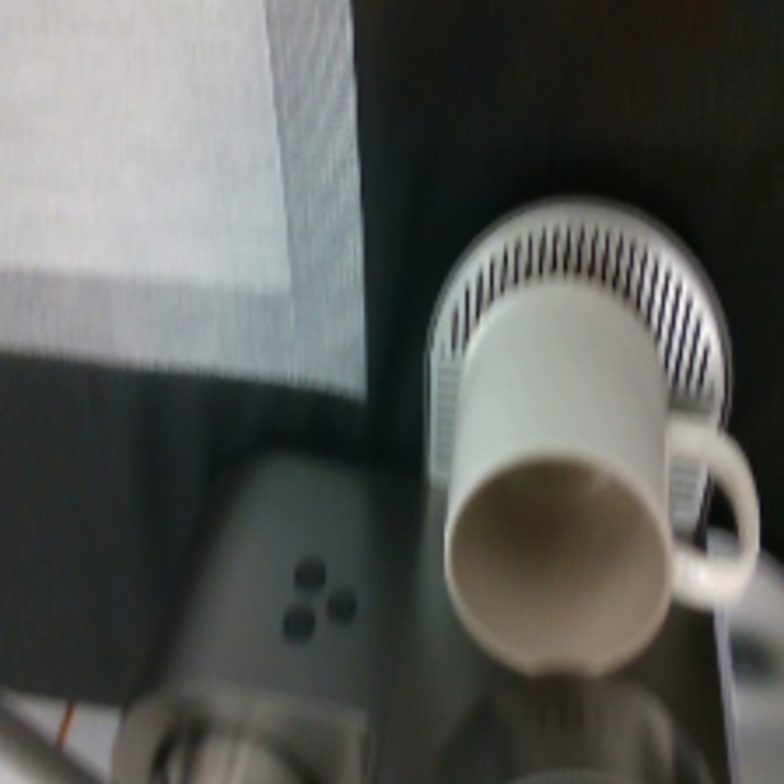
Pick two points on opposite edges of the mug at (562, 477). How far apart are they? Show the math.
True span ~ 13.7 cm
Edge pixels: (453, 477), (750, 477)
Span in pixels = 750 - 453 = 297 px
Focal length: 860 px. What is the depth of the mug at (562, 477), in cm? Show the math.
Distance = focal length * true span / span in pixels = 860 * 13.7 / 297 = 39.7 cm
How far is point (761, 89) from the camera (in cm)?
37.7
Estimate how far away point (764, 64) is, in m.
0.372
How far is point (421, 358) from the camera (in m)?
0.466
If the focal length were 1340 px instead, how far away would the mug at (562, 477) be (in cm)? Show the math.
Distance = focal length * true span / span in pixels = 1340 * 13.7 / 297 = 61.8 cm
